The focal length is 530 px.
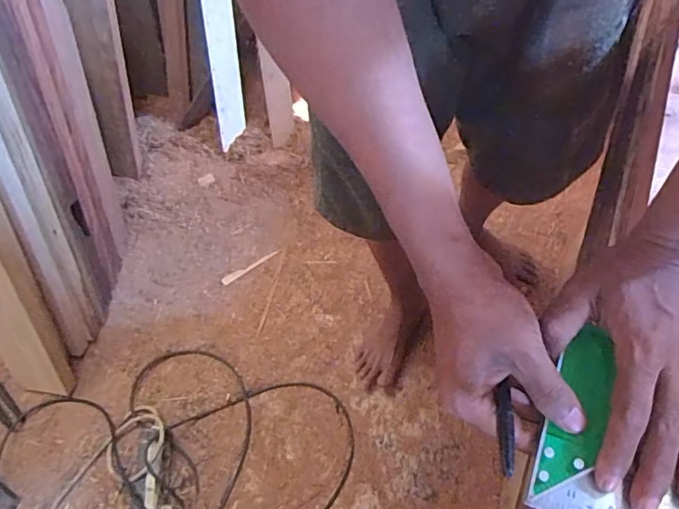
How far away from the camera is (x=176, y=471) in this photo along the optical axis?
3.307 feet

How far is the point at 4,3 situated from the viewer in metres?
0.86

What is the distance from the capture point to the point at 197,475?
1.01m

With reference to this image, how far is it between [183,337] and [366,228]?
61.6 centimetres

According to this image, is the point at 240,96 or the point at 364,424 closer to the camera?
the point at 364,424

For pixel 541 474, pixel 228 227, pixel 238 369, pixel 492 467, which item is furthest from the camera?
pixel 228 227

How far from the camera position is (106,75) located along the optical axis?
1200 mm

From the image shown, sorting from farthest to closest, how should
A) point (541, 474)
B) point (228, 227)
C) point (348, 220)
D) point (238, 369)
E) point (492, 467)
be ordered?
point (228, 227), point (238, 369), point (492, 467), point (348, 220), point (541, 474)

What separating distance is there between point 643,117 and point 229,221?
98.3 centimetres

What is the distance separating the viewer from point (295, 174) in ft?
4.32

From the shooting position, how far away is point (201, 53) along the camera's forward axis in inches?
53.94

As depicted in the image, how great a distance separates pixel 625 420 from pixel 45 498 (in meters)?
1.11

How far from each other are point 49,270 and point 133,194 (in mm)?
371

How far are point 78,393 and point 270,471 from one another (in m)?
0.45

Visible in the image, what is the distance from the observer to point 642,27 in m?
0.65

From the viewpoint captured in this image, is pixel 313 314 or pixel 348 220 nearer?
pixel 348 220

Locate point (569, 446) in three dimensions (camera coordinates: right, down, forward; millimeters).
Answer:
(140, 117, 305)

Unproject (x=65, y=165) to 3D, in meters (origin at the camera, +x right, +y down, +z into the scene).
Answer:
(-0.503, -0.159, 1.014)

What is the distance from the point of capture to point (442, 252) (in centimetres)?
30.8

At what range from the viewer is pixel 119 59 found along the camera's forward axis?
121.1cm

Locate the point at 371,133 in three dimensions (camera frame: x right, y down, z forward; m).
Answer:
(0.019, -0.068, 0.306)

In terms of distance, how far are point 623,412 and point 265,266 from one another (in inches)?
39.27
